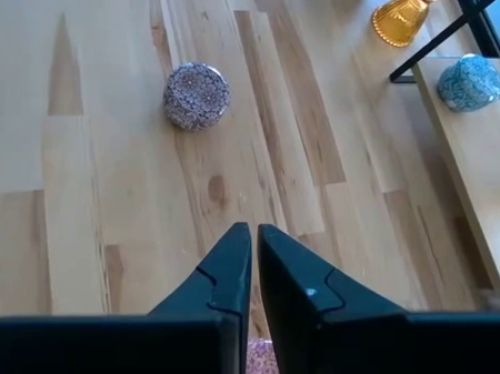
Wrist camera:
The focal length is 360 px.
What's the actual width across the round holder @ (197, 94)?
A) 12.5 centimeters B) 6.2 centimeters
B)
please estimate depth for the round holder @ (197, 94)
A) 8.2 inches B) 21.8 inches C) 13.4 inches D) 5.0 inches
C)
